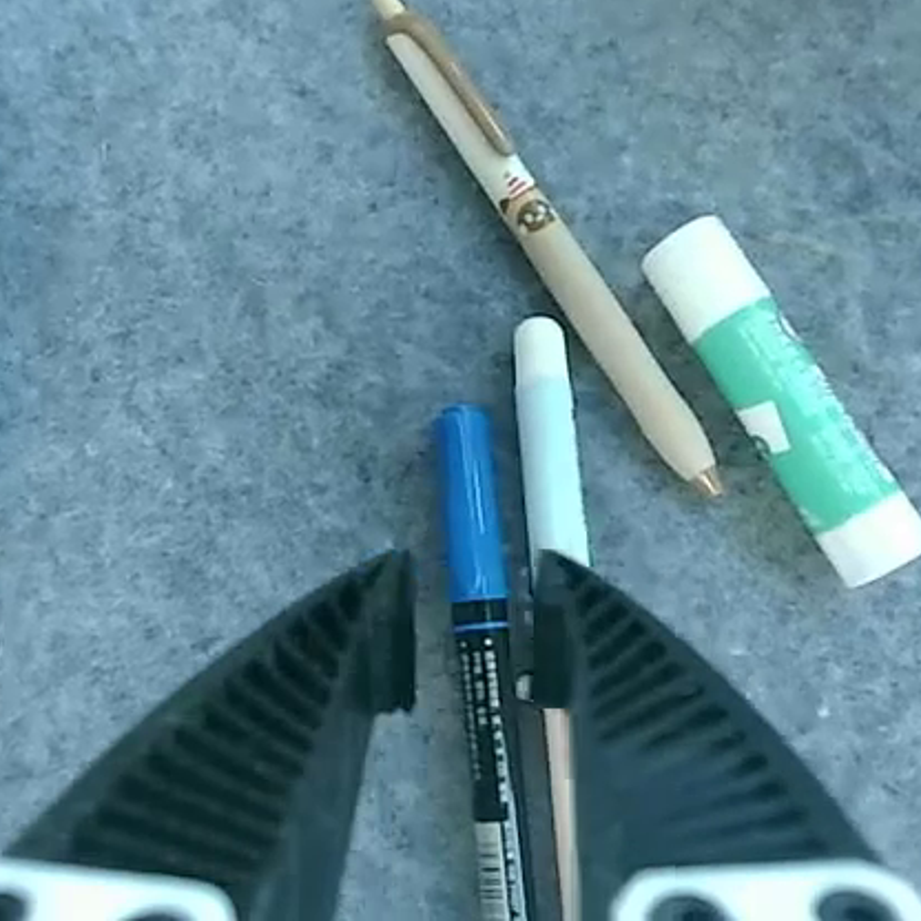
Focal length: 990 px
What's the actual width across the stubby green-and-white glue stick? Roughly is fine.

19 mm

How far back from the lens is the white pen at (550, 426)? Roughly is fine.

206 mm

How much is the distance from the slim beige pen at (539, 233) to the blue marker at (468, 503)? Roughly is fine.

61 mm

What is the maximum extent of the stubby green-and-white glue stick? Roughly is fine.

80 mm

